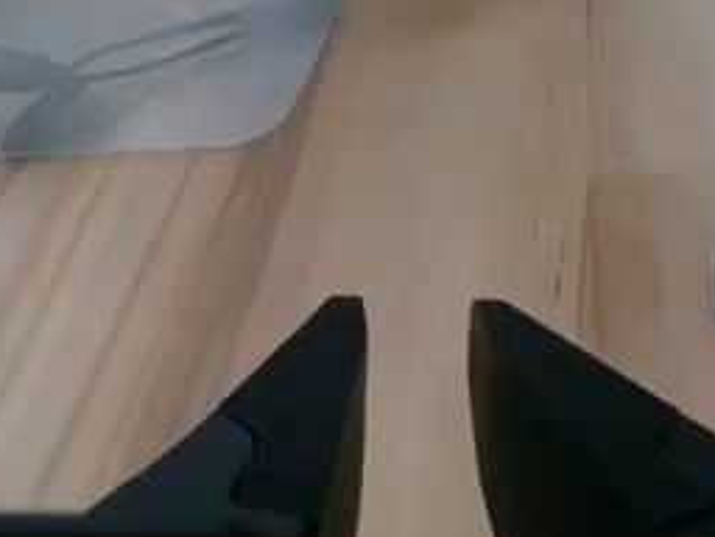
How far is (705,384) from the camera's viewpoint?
23.3 cm

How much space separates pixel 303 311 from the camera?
290mm

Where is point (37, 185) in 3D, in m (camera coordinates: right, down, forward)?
(-0.138, -0.036, 0.387)

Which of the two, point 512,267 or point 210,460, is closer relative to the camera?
point 210,460

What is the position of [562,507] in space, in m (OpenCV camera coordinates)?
(0.017, 0.020, 0.077)

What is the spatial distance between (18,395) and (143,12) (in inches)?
6.05

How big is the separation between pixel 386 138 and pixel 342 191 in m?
0.030

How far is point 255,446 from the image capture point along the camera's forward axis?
2.75 inches

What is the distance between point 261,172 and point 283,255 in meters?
0.050

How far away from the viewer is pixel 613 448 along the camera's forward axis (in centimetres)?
7.0

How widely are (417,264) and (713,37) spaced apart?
5.57 inches

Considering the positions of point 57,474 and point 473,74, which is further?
point 473,74

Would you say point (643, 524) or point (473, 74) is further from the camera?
point (473, 74)

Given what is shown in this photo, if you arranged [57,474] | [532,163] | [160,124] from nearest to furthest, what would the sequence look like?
[57,474]
[532,163]
[160,124]

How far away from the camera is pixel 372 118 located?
1.143ft

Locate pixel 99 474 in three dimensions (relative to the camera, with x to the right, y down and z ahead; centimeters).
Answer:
(-7.6, 6.0, 27.0)

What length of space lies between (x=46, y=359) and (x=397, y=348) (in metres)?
0.125

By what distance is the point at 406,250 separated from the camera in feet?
0.970

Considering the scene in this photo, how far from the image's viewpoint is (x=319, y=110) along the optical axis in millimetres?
364

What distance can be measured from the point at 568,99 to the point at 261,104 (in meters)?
0.128

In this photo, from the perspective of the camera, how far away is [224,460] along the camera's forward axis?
0.222 feet

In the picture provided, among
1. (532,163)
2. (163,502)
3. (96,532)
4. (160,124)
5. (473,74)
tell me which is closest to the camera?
(96,532)

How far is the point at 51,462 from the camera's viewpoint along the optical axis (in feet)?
0.912
